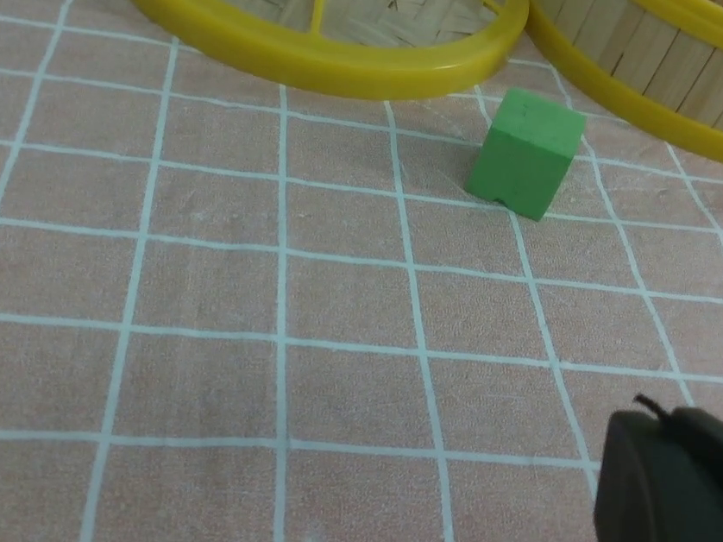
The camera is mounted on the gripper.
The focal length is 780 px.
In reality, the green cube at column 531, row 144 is 3.4 centimetres wide.
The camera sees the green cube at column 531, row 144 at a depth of 30.4 centimetres.
